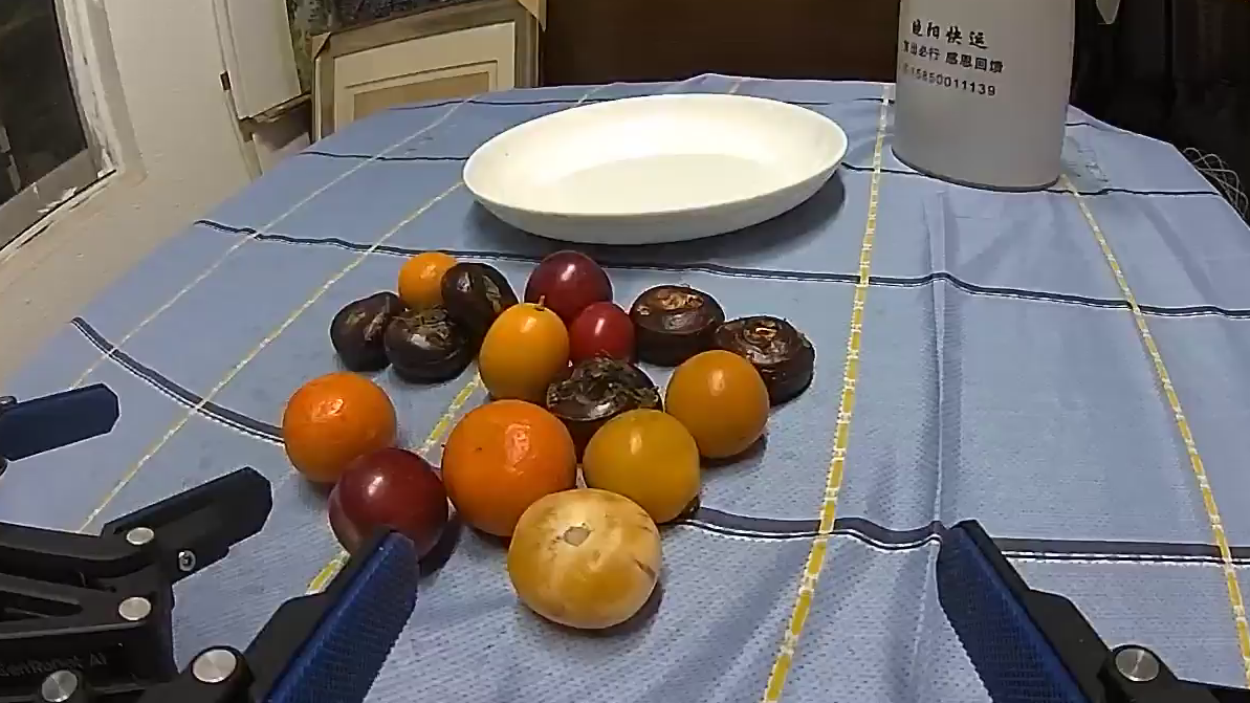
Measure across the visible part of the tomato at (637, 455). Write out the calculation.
Physical size ~ 3.6 cm
Opposite edges: (595, 433), (698, 486)
Size in pixels = sqrt((698 - 595)**2 + (486 - 433)**2) = 116 px
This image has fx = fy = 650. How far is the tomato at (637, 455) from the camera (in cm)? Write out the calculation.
Depth = focal length * physical size / size in pixels = 650 * 3.6 / 116 = 20.2 cm
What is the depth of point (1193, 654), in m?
0.14
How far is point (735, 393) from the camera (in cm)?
21.5
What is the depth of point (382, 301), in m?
0.29
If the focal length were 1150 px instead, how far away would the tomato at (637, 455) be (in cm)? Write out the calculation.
Depth = focal length * physical size / size in pixels = 1150 * 3.6 / 116 = 35.7 cm
